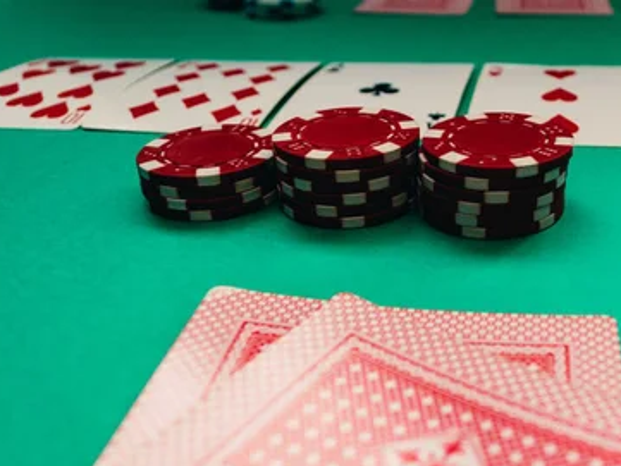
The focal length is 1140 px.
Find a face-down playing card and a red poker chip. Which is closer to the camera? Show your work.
Face-down playing card: at (274, 318), depth: about 24.0 cm
Red poker chip: at (498, 145), depth: about 27.9 cm
Comparison: 24.0 < 27.9
Answer: face-down playing card
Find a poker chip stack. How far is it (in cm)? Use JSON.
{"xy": [494, 176], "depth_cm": 26.8}
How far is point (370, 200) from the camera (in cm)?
28.2
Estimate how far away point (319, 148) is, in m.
0.277
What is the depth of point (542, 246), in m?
0.276
